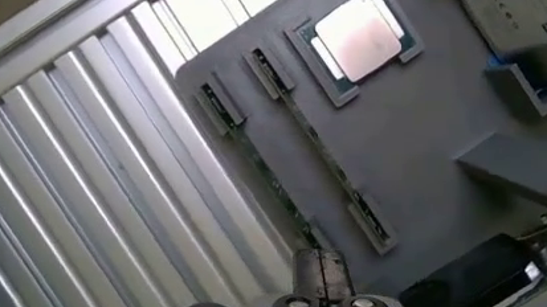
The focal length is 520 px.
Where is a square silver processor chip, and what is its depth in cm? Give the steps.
Location: (360, 35)
Opposite edges: (323, 62), (391, 15)
Size in the image = √((391 - 323)² + (62 - 15)²) = 83 px
Actual size ≈ 4.9 cm
Depth = focal length × actual size / size in the image = 520 × 4.9 / 83 = 30.7 cm
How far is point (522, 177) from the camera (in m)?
0.239
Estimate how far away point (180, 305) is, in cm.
33.3
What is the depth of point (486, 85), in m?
0.321
